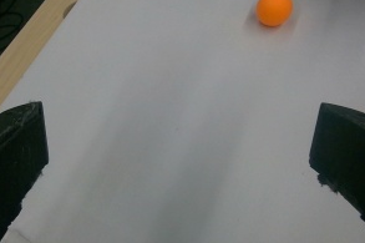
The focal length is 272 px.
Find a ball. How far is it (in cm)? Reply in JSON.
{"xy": [275, 9], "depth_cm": 30.6}
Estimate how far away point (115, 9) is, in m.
0.418
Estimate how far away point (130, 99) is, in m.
0.333
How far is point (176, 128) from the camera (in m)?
0.300
